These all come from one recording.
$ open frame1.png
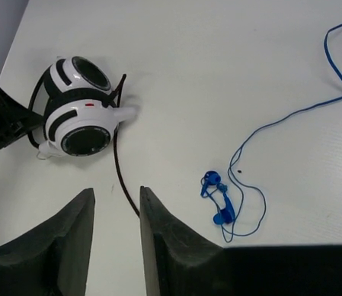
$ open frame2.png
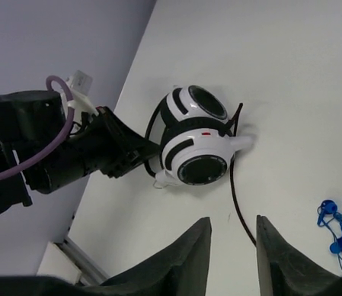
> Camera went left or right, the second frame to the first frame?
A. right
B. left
A. right
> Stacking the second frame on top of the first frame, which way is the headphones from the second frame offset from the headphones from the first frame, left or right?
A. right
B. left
A. right
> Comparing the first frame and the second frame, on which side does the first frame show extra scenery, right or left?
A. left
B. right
B. right
